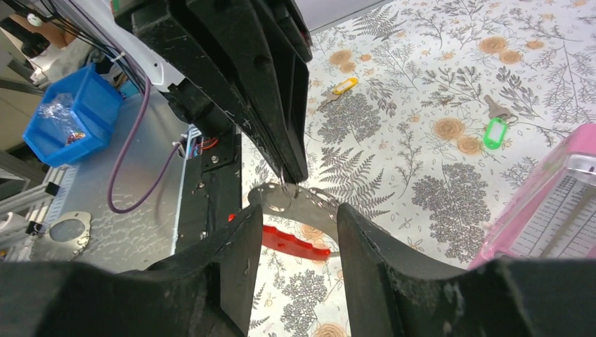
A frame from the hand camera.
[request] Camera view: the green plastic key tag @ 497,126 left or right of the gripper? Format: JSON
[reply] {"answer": "right"}
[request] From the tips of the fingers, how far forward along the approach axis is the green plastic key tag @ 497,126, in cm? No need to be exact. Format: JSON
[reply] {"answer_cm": 22}
